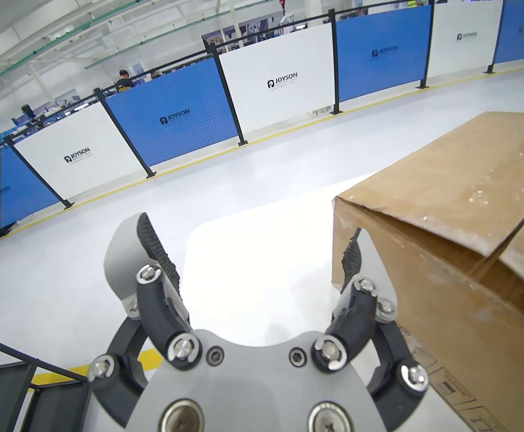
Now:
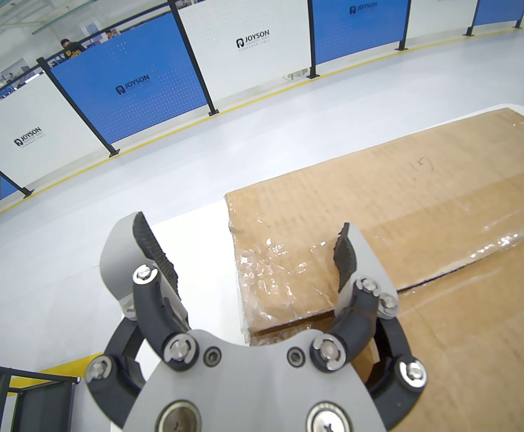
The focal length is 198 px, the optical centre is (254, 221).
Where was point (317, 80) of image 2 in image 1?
[341, 116]
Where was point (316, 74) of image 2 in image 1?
[339, 111]
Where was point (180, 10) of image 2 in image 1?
[220, 55]
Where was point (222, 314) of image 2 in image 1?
[274, 291]
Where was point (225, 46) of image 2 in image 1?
[257, 86]
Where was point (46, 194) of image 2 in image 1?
[85, 207]
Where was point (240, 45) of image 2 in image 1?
[271, 85]
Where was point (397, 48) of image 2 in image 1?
[418, 86]
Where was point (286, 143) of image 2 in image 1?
[311, 170]
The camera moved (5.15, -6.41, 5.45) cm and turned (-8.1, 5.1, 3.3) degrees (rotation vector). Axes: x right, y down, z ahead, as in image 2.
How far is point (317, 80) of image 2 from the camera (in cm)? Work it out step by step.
Match in image 1: (341, 116)
Lens distortion: small
Without the rotation = (341, 116) rotated by (8.1, -5.1, -3.3) degrees = (320, 77)
Parallax in x = 320 - 317 = 3 px, too small to triangulate
Depth by eye ≈ 248.1 cm
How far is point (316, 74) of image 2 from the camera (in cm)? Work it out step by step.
Match in image 1: (339, 111)
Lens distortion: too large to triangulate
Depth by eye ≈ 258.2 cm
